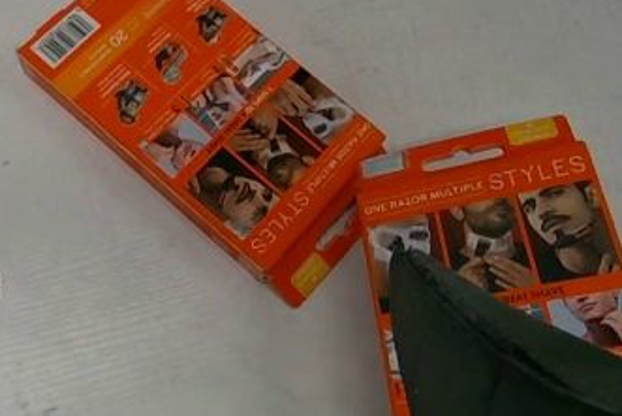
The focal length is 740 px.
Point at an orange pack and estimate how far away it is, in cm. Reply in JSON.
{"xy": [196, 100], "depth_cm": 38.2}
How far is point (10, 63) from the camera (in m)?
0.407
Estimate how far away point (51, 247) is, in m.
0.376
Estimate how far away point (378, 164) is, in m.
0.357
